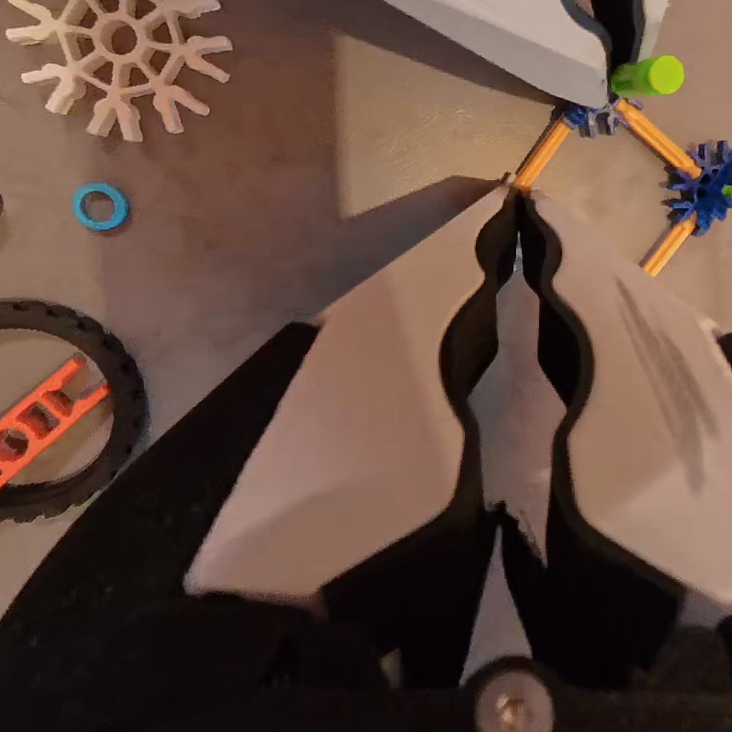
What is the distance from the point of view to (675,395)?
0.261 feet

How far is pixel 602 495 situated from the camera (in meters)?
0.071

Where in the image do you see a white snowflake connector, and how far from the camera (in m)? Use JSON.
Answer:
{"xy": [118, 38], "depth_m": 0.143}

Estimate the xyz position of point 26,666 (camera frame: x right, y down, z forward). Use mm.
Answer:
(-26, 24, 70)

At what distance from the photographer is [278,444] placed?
0.085 m

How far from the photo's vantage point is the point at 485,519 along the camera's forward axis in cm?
16.8

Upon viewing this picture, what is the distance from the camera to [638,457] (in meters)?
0.074

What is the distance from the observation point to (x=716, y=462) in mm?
72

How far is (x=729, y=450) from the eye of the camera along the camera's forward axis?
0.073m

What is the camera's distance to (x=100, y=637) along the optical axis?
0.070 m

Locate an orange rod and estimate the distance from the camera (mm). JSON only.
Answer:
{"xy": [542, 153], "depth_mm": 141}
